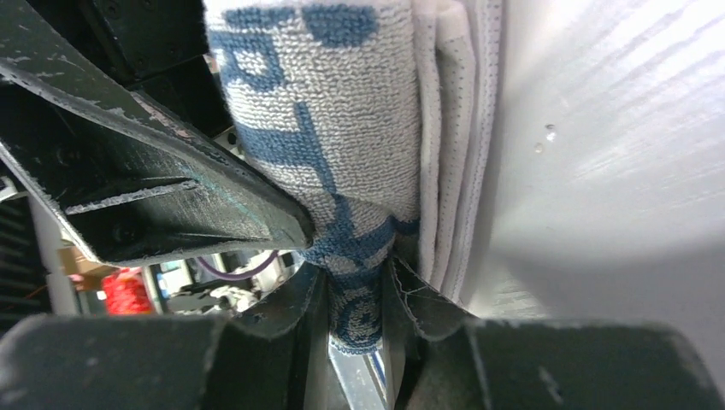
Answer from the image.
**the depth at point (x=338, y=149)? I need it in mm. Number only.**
88

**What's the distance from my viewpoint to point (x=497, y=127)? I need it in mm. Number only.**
89

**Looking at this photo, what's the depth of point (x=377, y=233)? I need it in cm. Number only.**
10.5

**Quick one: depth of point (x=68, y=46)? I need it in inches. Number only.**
3.9

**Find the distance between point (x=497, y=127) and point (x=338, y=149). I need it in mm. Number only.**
39

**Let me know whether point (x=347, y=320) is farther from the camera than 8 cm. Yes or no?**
Yes.

